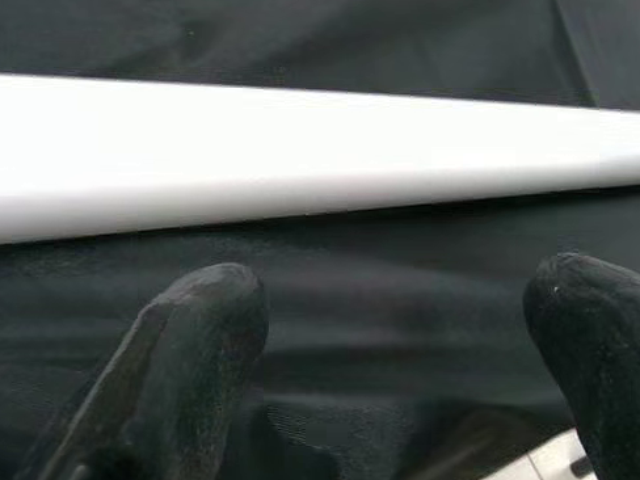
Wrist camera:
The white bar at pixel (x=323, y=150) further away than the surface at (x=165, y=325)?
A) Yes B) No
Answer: A)
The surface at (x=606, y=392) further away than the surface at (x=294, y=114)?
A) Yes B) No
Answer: B)
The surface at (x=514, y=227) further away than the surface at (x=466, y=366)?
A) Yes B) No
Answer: A)
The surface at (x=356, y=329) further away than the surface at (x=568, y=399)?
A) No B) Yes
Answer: B)
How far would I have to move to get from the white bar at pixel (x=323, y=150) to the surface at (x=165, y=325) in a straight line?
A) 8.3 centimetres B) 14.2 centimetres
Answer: A)
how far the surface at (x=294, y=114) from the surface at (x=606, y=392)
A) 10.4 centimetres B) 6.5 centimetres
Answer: A)
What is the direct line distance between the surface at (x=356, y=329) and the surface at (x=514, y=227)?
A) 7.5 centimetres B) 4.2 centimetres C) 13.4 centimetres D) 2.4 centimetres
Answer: A)
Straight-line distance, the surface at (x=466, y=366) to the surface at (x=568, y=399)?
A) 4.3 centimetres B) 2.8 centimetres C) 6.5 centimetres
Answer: C)
